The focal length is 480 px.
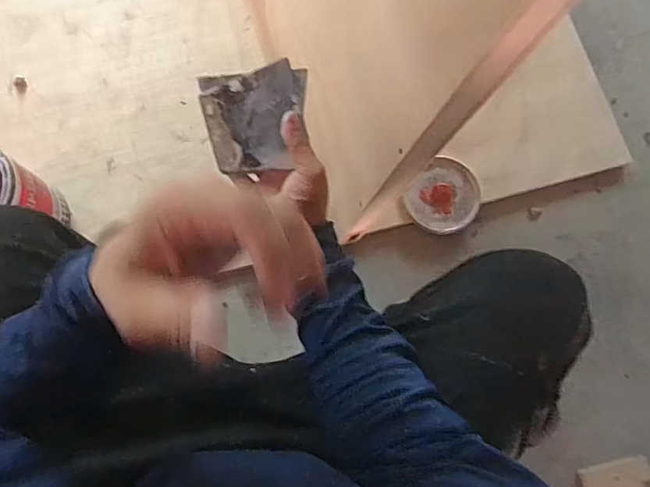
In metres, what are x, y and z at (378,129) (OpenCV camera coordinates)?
(0.060, -0.130, 0.566)

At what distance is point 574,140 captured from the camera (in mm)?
1051

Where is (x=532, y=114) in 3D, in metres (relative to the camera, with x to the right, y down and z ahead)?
(0.437, -0.273, 1.067)

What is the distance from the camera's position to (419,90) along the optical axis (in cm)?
46.1

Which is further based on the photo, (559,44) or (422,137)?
(559,44)

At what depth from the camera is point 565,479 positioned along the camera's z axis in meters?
0.845

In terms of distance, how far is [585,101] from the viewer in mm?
1043

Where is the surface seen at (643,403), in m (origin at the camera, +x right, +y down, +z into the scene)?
(0.549, 0.278, 0.875)

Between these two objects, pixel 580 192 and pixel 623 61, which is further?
pixel 623 61

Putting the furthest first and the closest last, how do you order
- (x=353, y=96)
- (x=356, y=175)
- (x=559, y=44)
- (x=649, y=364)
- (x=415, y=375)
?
(x=559, y=44) > (x=649, y=364) > (x=356, y=175) > (x=353, y=96) > (x=415, y=375)

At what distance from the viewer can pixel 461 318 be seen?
53.9cm

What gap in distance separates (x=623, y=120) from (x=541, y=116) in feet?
0.492

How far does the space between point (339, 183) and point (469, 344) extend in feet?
1.066

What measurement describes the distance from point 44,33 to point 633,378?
1292mm

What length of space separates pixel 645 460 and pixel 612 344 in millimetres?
192

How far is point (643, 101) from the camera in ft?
3.351

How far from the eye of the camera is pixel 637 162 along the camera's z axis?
101.7cm

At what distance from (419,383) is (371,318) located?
0.244 feet

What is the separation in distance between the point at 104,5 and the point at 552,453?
1193 mm

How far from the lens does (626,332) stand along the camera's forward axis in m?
0.896

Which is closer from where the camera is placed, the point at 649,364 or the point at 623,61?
the point at 649,364

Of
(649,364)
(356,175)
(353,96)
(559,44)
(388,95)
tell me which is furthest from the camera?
(559,44)

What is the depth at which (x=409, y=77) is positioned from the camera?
0.474m
